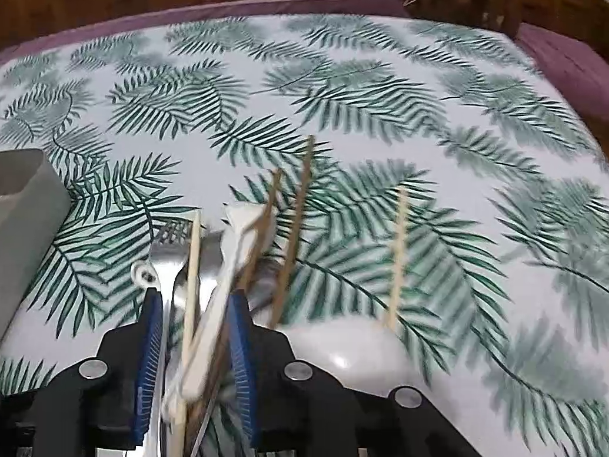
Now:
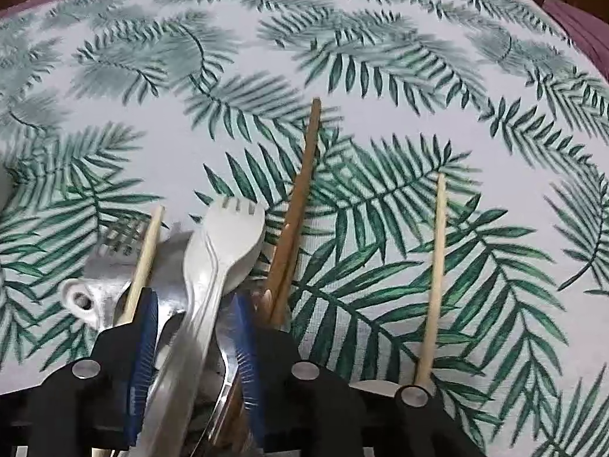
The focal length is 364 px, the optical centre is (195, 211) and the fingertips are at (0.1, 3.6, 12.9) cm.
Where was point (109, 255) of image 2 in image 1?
[165, 247]
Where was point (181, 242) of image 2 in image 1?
[216, 237]
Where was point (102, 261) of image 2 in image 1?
[160, 251]
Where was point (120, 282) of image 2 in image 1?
[176, 264]
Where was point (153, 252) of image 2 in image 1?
[198, 244]
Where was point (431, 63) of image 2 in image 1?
[403, 102]
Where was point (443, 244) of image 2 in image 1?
[404, 233]
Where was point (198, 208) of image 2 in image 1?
[227, 215]
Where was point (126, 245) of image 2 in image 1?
[176, 241]
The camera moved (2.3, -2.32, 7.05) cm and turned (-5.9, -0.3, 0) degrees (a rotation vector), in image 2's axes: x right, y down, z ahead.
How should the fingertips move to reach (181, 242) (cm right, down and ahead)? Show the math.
Same point in image 1: (216, 237)
Lens distortion: small
Corrected for the turn = (216, 237) rotated by (5.9, 0.3, 0) degrees = (218, 199)
Shift in y = 199 − 242 = -43 px
Pixels from centre = 199 − 211 = -12 px
Depth = (focal length × move down − pixels from centre × move ahead) ÷ shift = (364 × (-2.32) − (-12) × 7.05) ÷ (-43) = (-844.48 − (-84.6)) ÷ (-43) = -759.88 ÷ (-43) = 17.7 cm
Right of the camera = (x − centre x) × depth ÷ focal length = (181 − 195) × 17.7 ÷ 364 = -0.7 cm
Down from the camera = (y − centre y) × depth ÷ focal length = (242 − 211) × 17.7 ÷ 364 = 1.5 cm
From the fingertips = (right, down, depth) − fingertips = (-0.7, 1.5, 17.7) − (0.1, 3.6, 12.9) = (-0.8, -2.1, 4.8) cm
Between the fingers? no
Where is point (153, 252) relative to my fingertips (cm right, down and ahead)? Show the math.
Same point in image 1: (198, 244)
Lens distortion: small
Corrected for the turn = (198, 244) rotated by (5.9, 0.3, 0) degrees = (200, 206)
Shift in x = 200 − 153 = 47 px
Pixels from centre = 200 − 195 = 5 px
Depth = (focal length × move right − pixels from centre × move ahead) ÷ shift = (364 × 2.3 − 5 × 7.05) ÷ 47 = (837.2 − 35.25) ÷ 47 = 801.95 ÷ 47 = 17.1 cm
Right of the camera = (x − centre x) × depth ÷ focal length = (153 − 195) × 17.1 ÷ 364 = -2.0 cm
Down from the camera = (y − centre y) × depth ÷ focal length = (252 − 211) × 17.1 ÷ 364 = 1.9 cm
From the fingertips = (right, down, depth) − fingertips = (-2.0, 1.9, 17.1) − (0.1, 3.6, 12.9) = (-2.1, -1.7, 4.2) cm
Between the fingers? no
